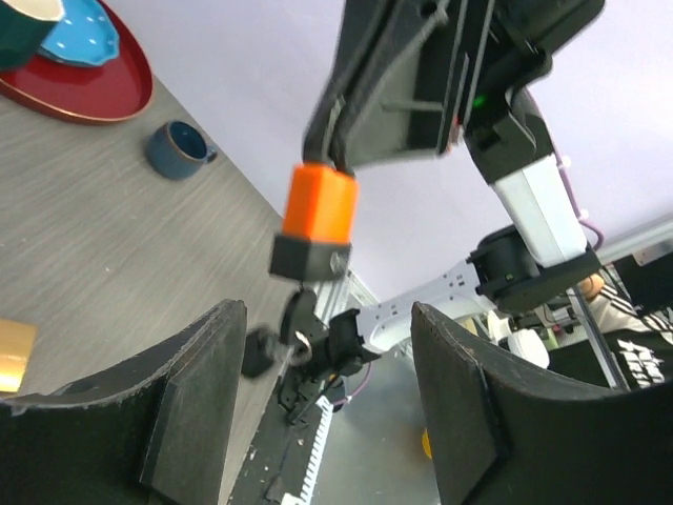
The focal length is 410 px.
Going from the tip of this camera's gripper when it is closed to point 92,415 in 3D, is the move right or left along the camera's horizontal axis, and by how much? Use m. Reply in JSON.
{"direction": "left", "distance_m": 0.028}

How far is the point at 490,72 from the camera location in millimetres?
279

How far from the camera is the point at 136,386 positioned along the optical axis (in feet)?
0.228

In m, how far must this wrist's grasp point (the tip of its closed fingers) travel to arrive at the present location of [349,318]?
0.520

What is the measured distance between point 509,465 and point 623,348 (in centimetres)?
130.3

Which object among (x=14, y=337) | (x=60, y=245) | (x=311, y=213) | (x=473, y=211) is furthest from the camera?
(x=473, y=211)

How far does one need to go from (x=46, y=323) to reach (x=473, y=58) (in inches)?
18.50

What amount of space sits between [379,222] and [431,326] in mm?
781

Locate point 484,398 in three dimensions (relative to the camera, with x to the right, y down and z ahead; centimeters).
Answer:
(2.8, 2.7, 7.9)

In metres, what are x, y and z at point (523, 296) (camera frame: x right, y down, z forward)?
(0.219, 0.049, 0.484)

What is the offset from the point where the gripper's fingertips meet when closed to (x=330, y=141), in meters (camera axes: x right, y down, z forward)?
(0.001, -0.061, 0.006)

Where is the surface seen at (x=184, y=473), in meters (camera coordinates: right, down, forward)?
(-0.032, 0.046, 0.087)

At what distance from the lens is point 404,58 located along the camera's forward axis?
168 millimetres

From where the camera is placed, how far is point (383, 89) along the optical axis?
6.79 inches

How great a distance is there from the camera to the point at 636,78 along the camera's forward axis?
64.3 cm

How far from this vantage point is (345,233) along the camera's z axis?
0.160 m

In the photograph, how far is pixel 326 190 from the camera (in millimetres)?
149

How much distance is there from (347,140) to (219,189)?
2.086 feet

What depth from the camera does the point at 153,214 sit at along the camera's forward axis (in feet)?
1.987

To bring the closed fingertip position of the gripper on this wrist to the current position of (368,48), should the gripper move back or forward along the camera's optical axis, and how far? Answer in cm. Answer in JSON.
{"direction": "forward", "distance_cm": 2.0}

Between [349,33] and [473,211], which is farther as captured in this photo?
[473,211]

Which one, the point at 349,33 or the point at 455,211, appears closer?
the point at 349,33

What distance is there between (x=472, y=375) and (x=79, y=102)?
686 millimetres

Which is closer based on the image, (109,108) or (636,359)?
(109,108)

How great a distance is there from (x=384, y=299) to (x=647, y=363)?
717 millimetres

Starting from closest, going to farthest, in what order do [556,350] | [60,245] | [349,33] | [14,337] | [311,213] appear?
1. [311,213]
2. [349,33]
3. [14,337]
4. [60,245]
5. [556,350]

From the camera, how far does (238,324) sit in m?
0.134
